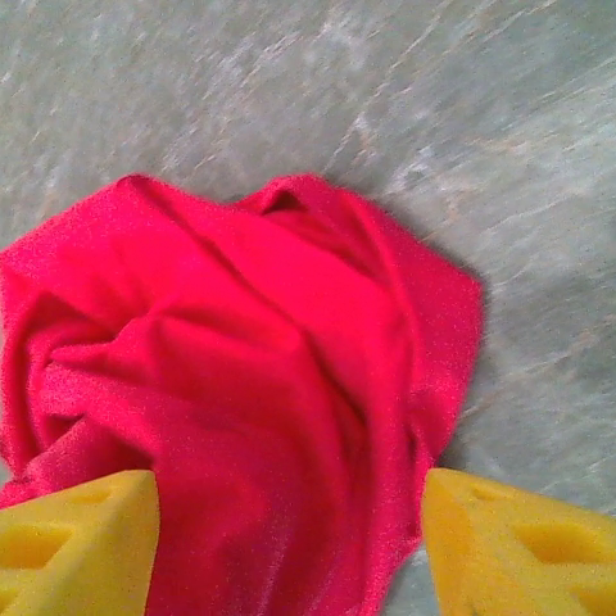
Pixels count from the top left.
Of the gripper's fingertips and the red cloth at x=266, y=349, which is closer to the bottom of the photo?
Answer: the gripper's fingertips
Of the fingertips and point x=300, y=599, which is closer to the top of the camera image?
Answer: the fingertips
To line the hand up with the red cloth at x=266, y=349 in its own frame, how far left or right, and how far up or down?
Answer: 0.9 centimeters left and 3.0 centimeters down
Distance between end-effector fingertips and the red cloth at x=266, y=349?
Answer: 10.6 centimeters
